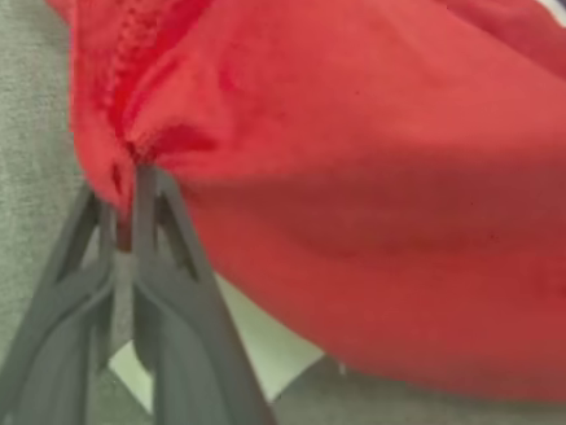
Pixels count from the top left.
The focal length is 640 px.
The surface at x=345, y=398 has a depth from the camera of thirteen centimetres.
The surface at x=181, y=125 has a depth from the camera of eleven centimetres.
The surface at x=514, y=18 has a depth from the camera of sixteen centimetres.
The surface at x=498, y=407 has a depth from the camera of fourteen centimetres.
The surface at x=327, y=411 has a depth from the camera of thirteen centimetres.
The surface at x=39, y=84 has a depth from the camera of fifteen centimetres.
